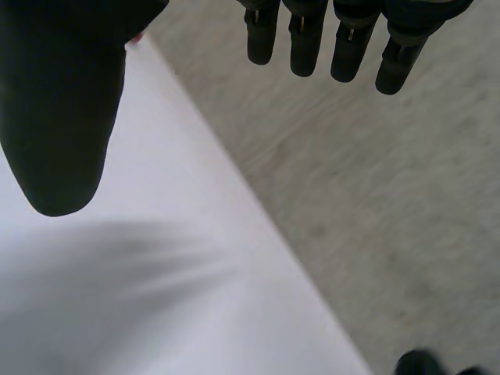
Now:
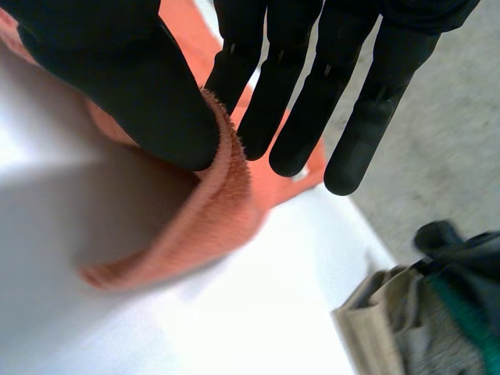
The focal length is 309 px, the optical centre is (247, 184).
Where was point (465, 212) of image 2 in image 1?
[453, 336]
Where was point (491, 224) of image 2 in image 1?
[484, 352]
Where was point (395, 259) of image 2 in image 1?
out of view
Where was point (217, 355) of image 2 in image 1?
out of view
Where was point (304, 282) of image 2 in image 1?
out of view
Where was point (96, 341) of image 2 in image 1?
out of view
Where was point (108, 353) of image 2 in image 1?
out of view
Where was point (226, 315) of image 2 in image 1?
out of view
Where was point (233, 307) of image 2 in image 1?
out of view
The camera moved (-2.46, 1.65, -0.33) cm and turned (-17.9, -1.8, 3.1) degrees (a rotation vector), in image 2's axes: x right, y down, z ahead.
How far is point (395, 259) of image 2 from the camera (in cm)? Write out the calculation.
Match in image 1: out of view, so can't triangulate
Depth by eye ≈ 62.2 cm
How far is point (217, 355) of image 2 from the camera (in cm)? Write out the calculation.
Match in image 1: out of view, so can't triangulate
Depth by eye ≈ 18.7 cm
